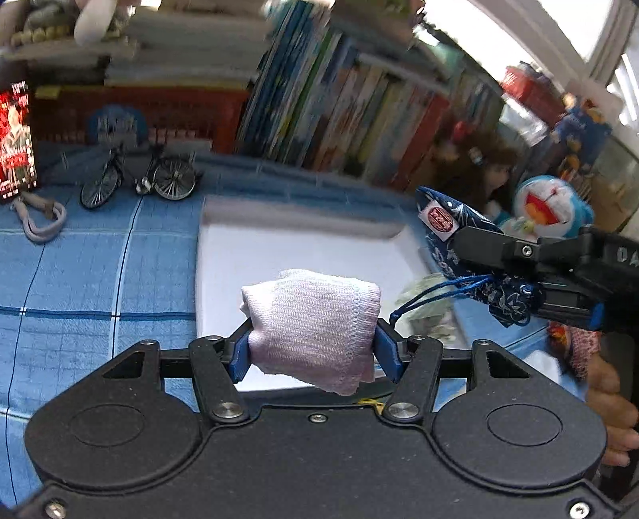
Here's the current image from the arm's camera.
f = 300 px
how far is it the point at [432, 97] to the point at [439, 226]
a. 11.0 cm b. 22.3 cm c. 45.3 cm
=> c. 45.3 cm
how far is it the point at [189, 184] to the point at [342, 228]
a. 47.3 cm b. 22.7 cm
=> b. 22.7 cm
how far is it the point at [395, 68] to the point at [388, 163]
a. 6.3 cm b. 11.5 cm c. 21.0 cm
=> c. 21.0 cm
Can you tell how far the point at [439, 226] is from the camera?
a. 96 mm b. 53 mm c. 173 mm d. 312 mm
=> c. 173 mm
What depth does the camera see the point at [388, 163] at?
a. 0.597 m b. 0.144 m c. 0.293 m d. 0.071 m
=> a. 0.597 m
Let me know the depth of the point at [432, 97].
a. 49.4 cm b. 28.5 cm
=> a. 49.4 cm
